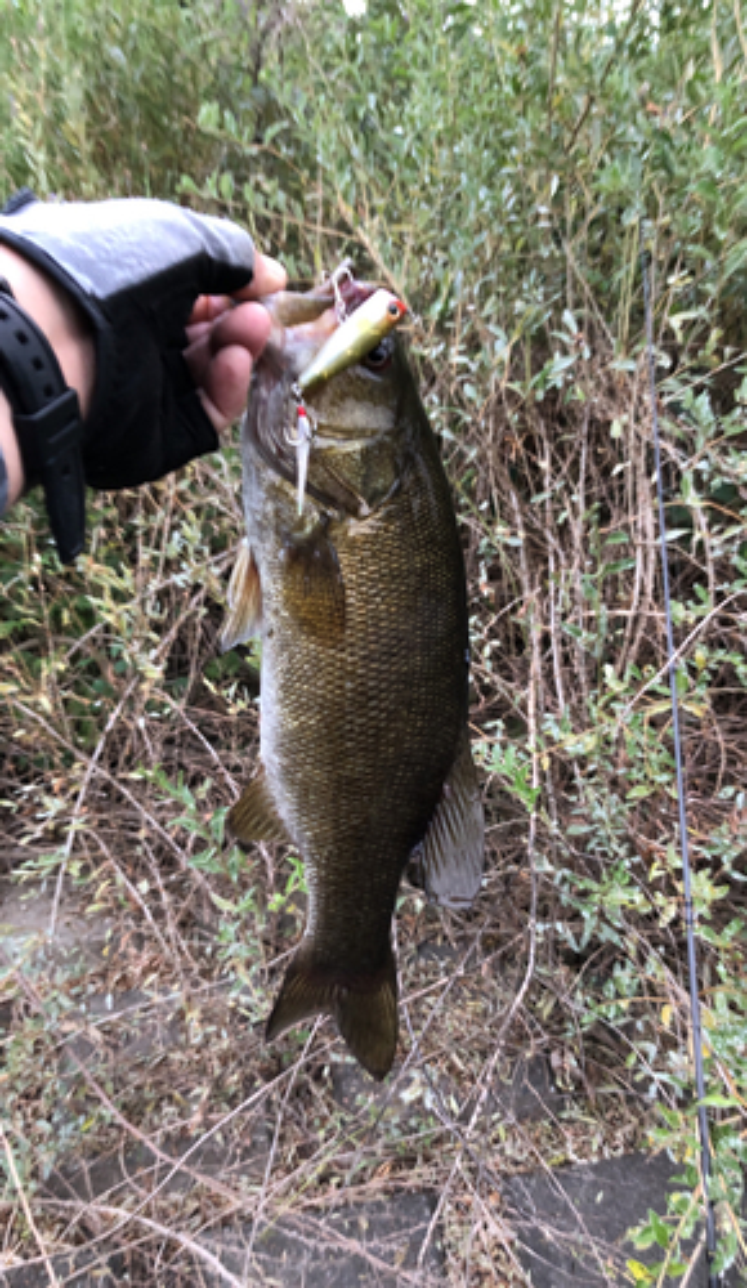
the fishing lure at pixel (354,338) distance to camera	12.0 inches
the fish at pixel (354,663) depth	14.0 inches
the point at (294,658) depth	14.4 inches
